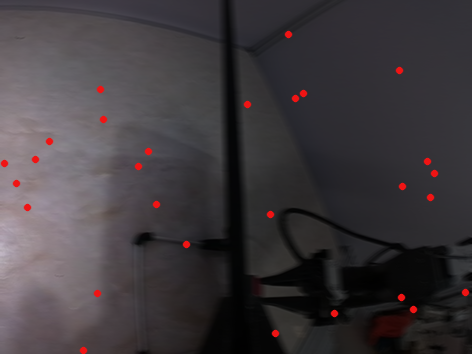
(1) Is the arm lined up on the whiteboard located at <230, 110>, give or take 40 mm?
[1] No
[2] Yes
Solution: [1]
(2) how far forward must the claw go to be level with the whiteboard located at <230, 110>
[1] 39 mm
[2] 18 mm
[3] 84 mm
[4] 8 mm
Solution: [1]
